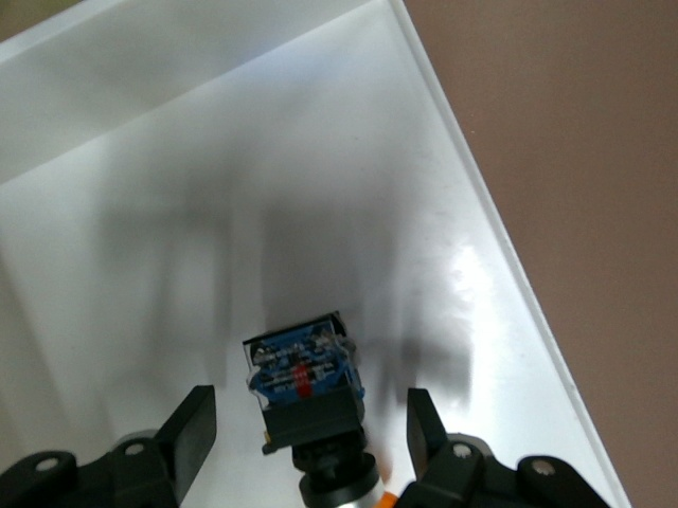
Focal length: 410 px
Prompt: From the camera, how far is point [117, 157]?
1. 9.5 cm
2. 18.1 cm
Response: 2

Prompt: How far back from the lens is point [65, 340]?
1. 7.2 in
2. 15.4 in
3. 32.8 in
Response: 1

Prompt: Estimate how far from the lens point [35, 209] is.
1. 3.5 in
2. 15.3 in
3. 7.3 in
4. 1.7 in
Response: 3

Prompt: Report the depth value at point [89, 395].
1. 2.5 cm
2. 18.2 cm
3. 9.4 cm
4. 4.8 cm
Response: 2

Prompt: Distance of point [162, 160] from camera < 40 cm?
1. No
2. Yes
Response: 2

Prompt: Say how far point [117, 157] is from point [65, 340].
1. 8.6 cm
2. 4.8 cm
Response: 1

